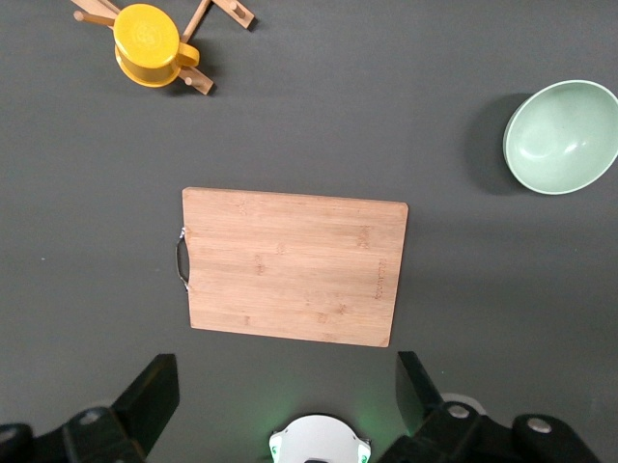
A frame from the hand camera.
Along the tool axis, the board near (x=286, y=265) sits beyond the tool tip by forty-one centimetres.
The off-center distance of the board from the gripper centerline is three centimetres to the left.
